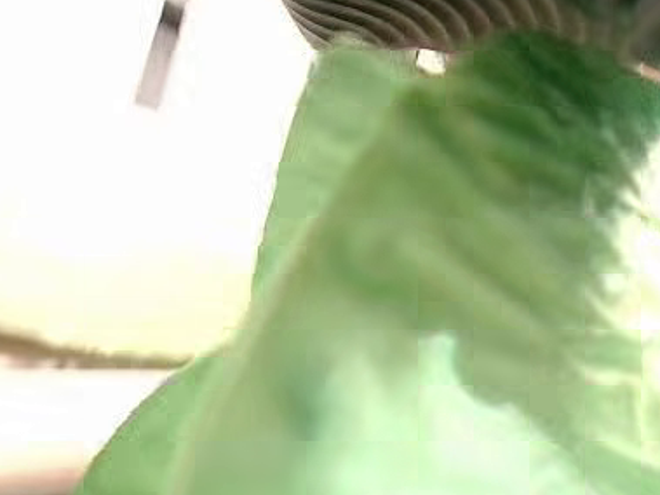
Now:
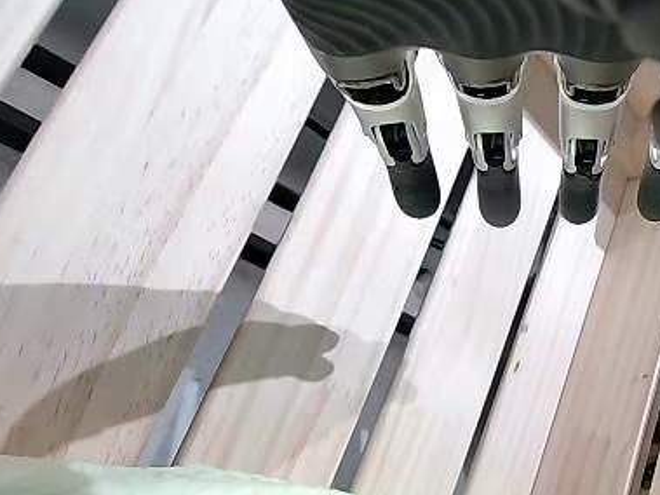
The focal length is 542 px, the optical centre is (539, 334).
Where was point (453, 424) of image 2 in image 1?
[279, 98]
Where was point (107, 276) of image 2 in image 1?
out of view
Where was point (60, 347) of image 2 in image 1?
out of view
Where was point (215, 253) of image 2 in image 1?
out of view
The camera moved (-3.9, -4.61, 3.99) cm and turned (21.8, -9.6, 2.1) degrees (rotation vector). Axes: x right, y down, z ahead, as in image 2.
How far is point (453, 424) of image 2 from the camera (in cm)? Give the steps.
Same point in image 1: (279, 98)
Lens distortion: small
With the camera's turn undone = (279, 98) rotated by (-21.8, 9.6, -2.1) degrees = (395, 331)
Disparity in y = 331 - 424 = -93 px
Pixels from centre = 331 - 334 = -3 px
Depth = (focal length · move down - pixels from centre · move ahead) / disparity = (542 · (-4.61) - (-3) · 3.99) / (-93) = (-2498.62 - (-11.97)) / (-93) = -2486.65 / (-93) = 26.7 cm
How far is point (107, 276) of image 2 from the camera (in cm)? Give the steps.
Same point in image 1: out of view, so can't triangulate
Depth ≈ 16.1 cm
